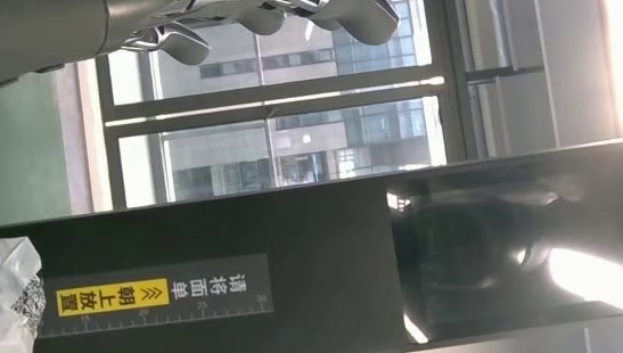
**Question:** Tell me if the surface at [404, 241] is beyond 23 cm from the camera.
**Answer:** Yep.

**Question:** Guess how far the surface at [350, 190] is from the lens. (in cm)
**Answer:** 41.1 cm.

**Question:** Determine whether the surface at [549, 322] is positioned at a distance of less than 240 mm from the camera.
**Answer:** Nope.

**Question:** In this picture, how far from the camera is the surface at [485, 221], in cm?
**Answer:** 42.0 cm.

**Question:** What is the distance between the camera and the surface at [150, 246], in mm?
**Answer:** 404 mm.

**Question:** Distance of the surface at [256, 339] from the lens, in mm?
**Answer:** 411 mm.

